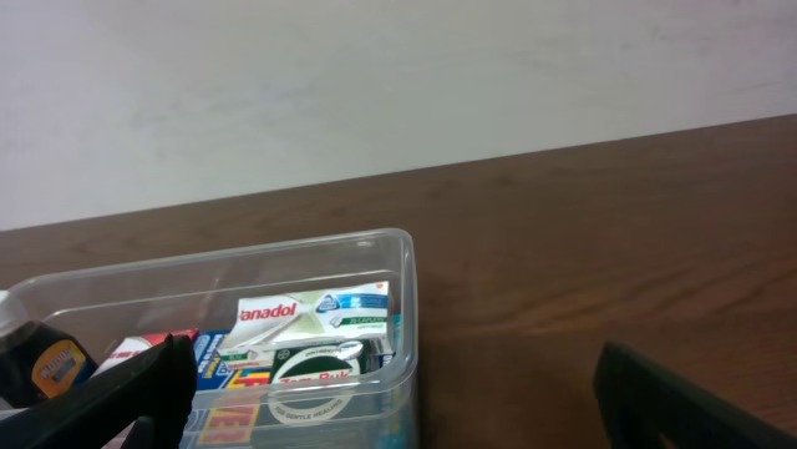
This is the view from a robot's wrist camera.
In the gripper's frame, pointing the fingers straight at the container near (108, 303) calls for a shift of 24 cm left and 13 cm down.
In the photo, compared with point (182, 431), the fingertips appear higher.
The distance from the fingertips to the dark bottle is 35 cm.
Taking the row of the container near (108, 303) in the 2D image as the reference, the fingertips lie below it.
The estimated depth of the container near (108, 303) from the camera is 34 cm.
